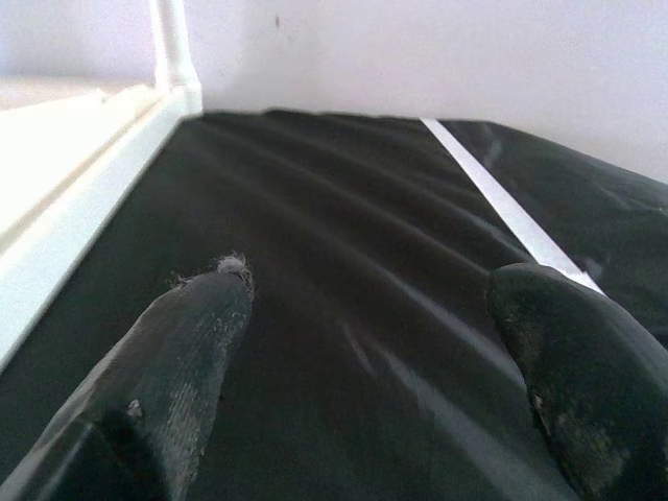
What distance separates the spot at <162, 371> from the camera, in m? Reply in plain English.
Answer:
In this image, the depth of the spot at <162, 371> is roughly 0.061 m.
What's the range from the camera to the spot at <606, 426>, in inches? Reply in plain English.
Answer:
The camera is separated from the spot at <606, 426> by 2.4 in.
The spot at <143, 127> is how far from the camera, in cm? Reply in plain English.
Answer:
Relative to the camera, the spot at <143, 127> sits at a depth of 39.4 cm.
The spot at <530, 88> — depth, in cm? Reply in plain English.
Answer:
Along the camera's viewing axis, the spot at <530, 88> is 50.2 cm out.
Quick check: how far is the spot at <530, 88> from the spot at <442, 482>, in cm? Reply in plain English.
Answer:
Between the spot at <530, 88> and the spot at <442, 482>, the distance is 48.7 cm.
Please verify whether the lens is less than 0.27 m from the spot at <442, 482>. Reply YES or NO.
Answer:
YES
